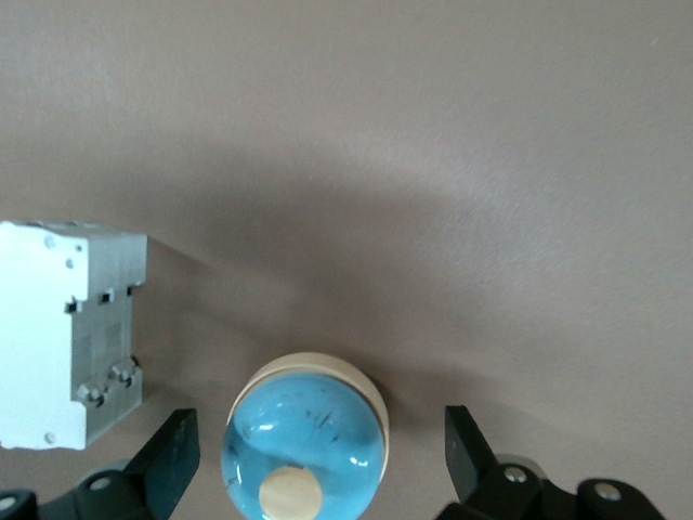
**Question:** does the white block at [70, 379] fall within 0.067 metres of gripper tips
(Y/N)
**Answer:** N

